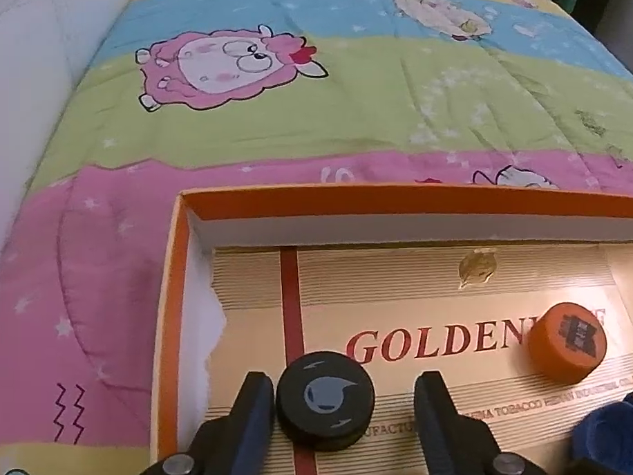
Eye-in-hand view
Sorting detections by x descending, would the yellow-orange cap at 568,344 come after or before an object sitting exactly at the image centre?
=> before
If this photo were mirrored left-to-right, would the black cap at 326,394 then appear to the right of the yellow-orange cap at 568,344?
=> yes
